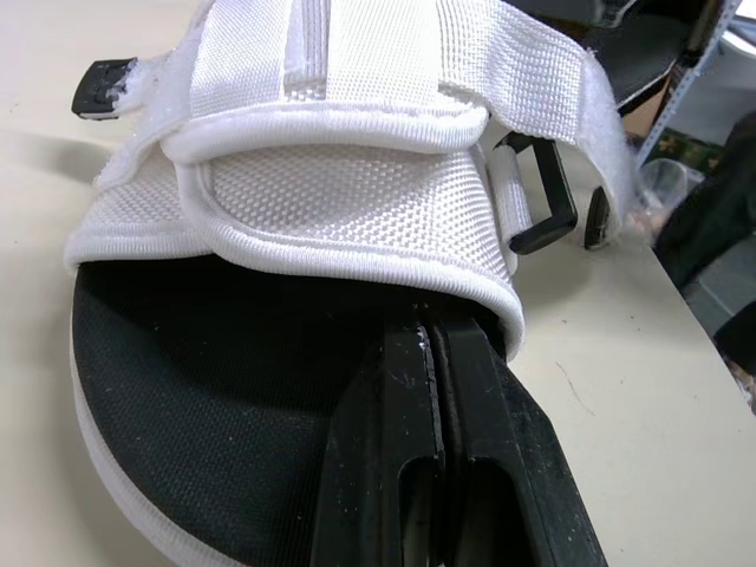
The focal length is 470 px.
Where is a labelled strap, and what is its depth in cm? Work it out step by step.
Position in the image: (384, 50)
Edge pixels: (329, 48), (438, 52)
Apparent span = √((438 - 329)² + (52 - 48)²) = 109 px
True span ≈ 2.1 cm
Depth = focal length · true span / apparent span = 470 · 2.1 / 109 = 9.1 cm
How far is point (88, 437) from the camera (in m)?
0.088
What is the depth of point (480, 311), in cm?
8.7
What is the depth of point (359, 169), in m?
0.082
